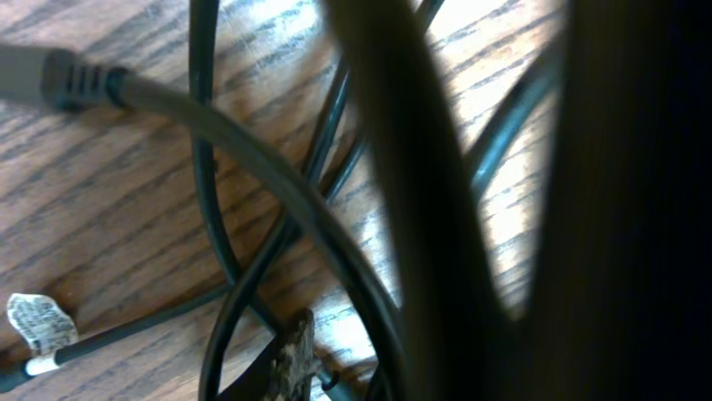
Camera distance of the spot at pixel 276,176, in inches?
Close to 3.3 inches.
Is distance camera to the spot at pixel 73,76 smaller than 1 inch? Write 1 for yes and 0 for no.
0
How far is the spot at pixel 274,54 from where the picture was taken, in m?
About 0.083 metres.
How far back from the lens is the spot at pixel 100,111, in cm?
Roughly 8.0 centimetres.
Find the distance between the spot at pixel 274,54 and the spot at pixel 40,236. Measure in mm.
About 70 millimetres, straight-line.
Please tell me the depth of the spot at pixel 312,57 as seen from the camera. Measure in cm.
8.5 centimetres, roughly.
